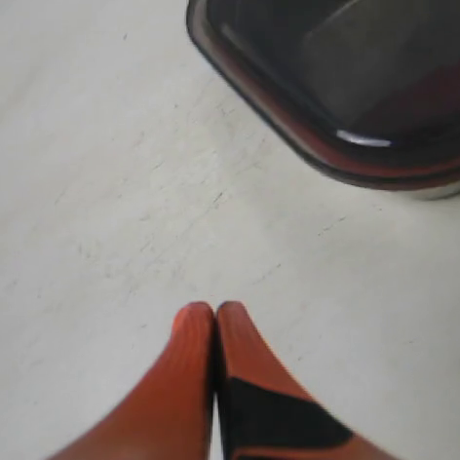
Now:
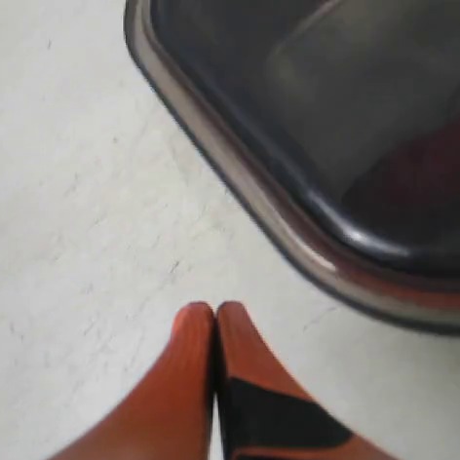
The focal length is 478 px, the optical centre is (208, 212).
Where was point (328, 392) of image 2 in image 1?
[336, 278]
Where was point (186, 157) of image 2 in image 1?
[233, 116]
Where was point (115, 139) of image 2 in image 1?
[175, 106]
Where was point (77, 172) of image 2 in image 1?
[142, 131]
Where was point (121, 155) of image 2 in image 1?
[179, 117]
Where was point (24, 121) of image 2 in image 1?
[100, 95]
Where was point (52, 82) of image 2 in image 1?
[124, 65]
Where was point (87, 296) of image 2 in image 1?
[144, 222]
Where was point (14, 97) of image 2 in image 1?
[92, 78]
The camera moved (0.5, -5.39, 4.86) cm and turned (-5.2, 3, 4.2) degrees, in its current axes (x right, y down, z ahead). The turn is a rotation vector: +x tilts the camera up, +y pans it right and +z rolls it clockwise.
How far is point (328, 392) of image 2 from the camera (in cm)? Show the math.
Same point in image 1: (336, 278)
Lens distortion: small
With the camera's turn undone = (336, 278) rotated by (5.2, -3, -4.2) degrees = (311, 225)
Parallax in y = 225 - 392 = -167 px
Pixels from centre = 225 - 212 = 13 px
Depth = (focal length × move down - pixels from centre × move ahead) / parallax = (478 × (-5.39) - 13 × 4.86) / (-167) = (-2576.42 - 63.18) / (-167) = -2639.6 / (-167) = 15.8 cm
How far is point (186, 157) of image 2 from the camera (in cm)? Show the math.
Same point in image 1: (233, 116)
Lens distortion: small
With the camera's turn undone = (233, 116) rotated by (5.2, -3, -4.2) degrees = (199, 69)
Parallax in y = 69 - 157 = -88 px
Pixels from centre = 69 - 212 = -143 px
Depth = (focal length × move down - pixels from centre × move ahead) / parallax = (478 × (-5.39) - (-143) × 4.86) / (-88) = (-2576.42 - (-694.98)) / (-88) = -1881.44 / (-88) = 21.4 cm
